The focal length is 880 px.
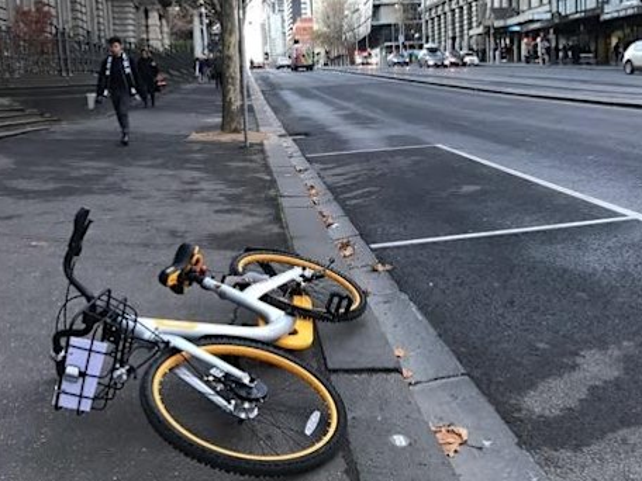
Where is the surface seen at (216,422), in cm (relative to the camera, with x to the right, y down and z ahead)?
(-43, 75, 365)

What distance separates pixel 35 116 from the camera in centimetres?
2080

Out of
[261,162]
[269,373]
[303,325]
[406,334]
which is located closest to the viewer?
[269,373]

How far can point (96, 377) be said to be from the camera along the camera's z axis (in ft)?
10.7

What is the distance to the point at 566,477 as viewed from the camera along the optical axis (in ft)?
11.6

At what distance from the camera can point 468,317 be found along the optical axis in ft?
18.7

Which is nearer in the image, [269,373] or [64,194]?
[269,373]

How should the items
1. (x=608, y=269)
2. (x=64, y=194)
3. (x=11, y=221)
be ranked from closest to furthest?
(x=608, y=269) → (x=11, y=221) → (x=64, y=194)

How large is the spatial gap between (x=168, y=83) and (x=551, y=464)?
42305 millimetres

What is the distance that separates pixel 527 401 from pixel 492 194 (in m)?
5.94

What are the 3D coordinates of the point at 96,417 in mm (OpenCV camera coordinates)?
(-985, 776, 3922)

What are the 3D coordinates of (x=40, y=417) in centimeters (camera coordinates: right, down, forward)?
(-123, 78, 393)

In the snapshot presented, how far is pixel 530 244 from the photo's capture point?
24.5 ft

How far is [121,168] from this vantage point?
12.8 meters

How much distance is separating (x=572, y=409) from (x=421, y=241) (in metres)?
3.86

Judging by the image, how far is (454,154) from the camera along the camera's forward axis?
14056 millimetres

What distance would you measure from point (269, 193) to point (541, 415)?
658cm

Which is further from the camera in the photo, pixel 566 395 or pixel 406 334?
pixel 406 334

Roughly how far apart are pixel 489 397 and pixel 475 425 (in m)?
0.38

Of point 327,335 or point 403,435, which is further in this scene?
point 327,335

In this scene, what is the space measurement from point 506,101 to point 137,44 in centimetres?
2671

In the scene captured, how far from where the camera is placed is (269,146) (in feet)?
52.4

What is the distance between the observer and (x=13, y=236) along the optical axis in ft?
25.4
